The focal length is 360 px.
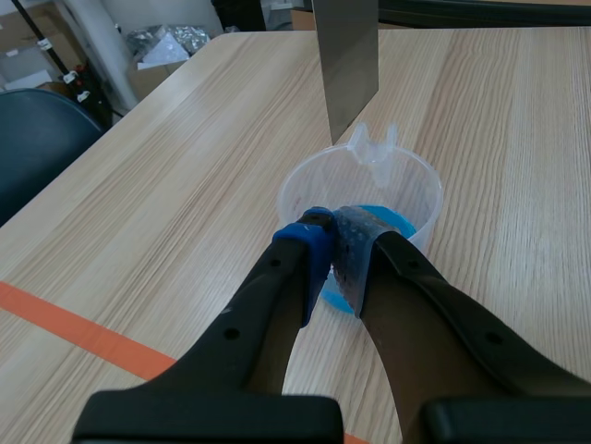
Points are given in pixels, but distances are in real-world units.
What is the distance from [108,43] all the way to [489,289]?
245.0 cm

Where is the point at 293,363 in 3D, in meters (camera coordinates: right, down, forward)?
(-0.004, 0.089, 0.239)

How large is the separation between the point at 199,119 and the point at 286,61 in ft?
0.541

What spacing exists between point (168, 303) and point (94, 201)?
18.4 centimetres

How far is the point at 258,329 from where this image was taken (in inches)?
2.78

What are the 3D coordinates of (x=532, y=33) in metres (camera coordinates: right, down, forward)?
(0.297, -0.248, 0.457)

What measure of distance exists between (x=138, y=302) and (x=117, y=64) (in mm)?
2276

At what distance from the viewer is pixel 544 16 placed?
480 millimetres

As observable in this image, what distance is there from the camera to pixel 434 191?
20.1 centimetres

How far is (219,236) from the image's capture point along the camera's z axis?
1.073 ft

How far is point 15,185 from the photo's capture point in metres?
0.471

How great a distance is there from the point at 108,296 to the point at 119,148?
23.1 centimetres

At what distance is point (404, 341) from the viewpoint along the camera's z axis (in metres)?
0.091

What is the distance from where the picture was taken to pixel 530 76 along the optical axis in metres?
0.400

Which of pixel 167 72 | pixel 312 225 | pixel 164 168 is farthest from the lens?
pixel 167 72

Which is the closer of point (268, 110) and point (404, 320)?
point (404, 320)

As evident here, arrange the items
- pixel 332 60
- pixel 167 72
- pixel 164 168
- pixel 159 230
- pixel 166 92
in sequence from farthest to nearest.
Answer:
1. pixel 167 72
2. pixel 166 92
3. pixel 164 168
4. pixel 159 230
5. pixel 332 60

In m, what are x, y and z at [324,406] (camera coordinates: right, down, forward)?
(0.003, 0.023, 0.047)

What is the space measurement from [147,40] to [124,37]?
0.181 m

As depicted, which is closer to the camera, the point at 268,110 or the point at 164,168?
the point at 164,168

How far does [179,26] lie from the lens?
2.123 meters

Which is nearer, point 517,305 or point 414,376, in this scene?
point 414,376

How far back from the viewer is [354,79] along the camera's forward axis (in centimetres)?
16.9
